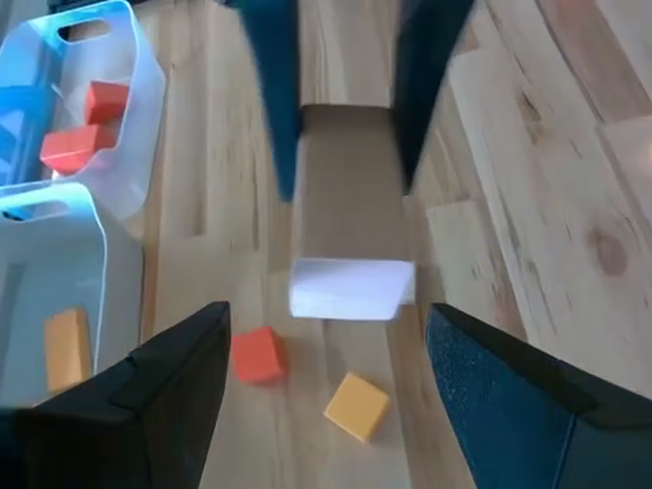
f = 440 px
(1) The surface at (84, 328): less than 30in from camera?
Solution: Yes
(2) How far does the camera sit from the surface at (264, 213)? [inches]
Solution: Approximately 14.6in.
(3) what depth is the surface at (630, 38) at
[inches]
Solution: About 14.7in from the camera.
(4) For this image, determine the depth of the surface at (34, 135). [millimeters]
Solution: Maybe 432mm.
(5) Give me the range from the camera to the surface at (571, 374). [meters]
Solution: Maybe 0.073m.
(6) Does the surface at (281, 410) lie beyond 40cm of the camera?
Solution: No
